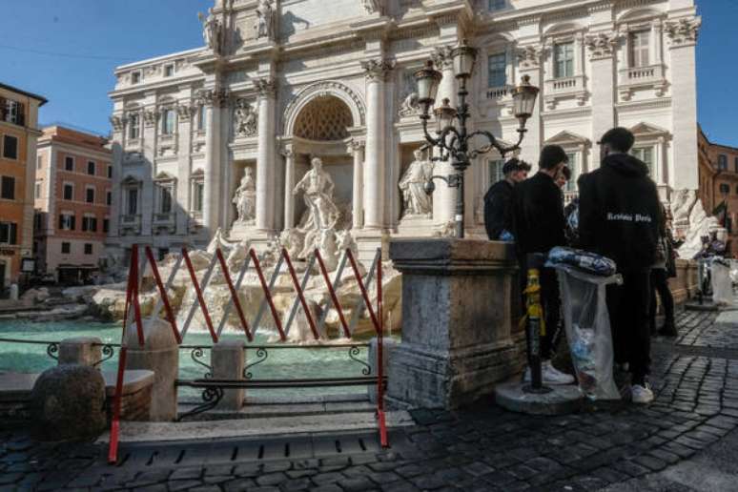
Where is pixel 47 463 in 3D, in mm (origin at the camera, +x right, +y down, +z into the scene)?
(-1909, 1292, 2719)

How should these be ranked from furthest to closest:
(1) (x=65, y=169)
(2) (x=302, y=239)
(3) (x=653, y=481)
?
1. (1) (x=65, y=169)
2. (2) (x=302, y=239)
3. (3) (x=653, y=481)

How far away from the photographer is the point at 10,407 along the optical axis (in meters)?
3.41

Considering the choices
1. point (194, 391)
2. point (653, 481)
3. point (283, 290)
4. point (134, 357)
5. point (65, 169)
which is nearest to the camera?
point (653, 481)

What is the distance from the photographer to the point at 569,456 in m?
2.62

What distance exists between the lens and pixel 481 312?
380 centimetres

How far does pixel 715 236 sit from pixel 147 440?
56.5ft

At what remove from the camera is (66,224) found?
130 feet

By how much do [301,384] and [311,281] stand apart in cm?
1283

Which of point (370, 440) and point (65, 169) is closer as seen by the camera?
point (370, 440)

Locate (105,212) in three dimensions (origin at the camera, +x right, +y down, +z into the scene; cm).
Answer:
(-2456, -315, 4269)

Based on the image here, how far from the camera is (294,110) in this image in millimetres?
23656

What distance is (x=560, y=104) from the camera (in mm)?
19547

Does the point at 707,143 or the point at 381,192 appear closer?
the point at 381,192

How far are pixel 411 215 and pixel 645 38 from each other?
1168 centimetres

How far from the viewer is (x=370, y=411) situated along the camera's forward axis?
4176mm

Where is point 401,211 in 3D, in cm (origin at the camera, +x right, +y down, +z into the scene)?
(154, -163, 2145)

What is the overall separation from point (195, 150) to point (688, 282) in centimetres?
2510

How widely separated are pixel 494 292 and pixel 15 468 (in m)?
3.49

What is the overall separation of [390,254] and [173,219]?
1056 inches

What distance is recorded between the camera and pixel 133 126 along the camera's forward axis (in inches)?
1176

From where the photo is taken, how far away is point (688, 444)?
2723 mm
